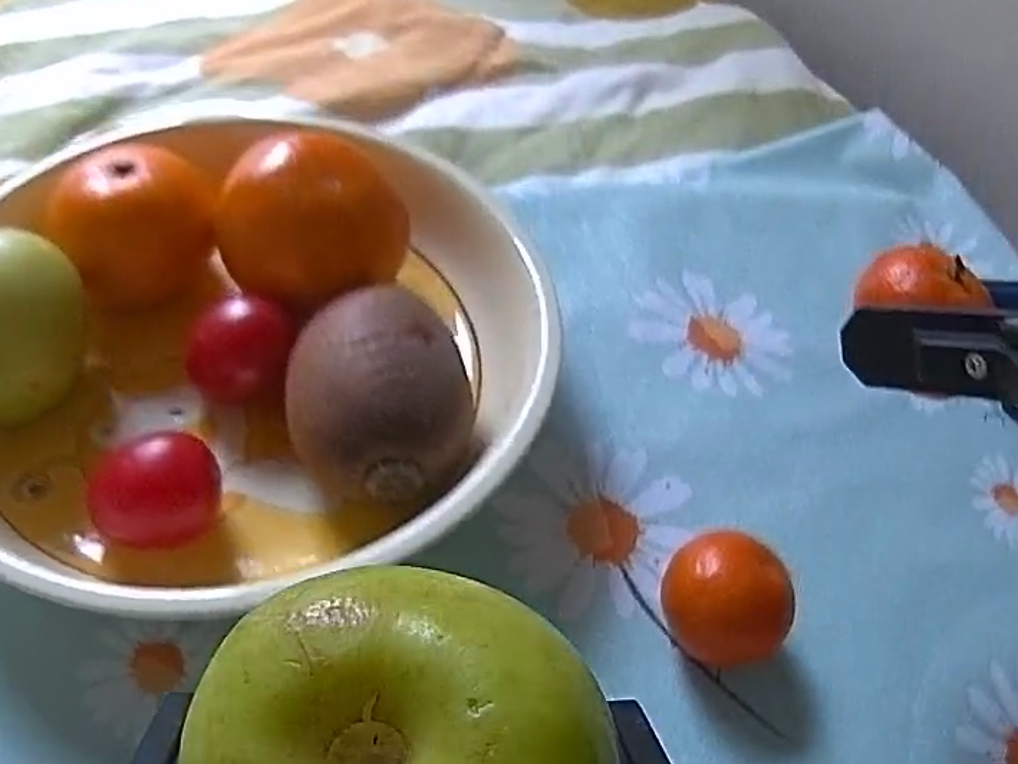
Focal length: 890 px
In a depth visualization where nearer surfaces are drawn brighter, which would appear darker, the green apple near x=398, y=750 or the brown kiwi?
the brown kiwi
Would the lens need a longer focus distance for the green apple than for the brown kiwi?
no
Treating the image as a 2D array with row 0 at the bottom, is the green apple in a higher-numbered row than the brown kiwi?
no
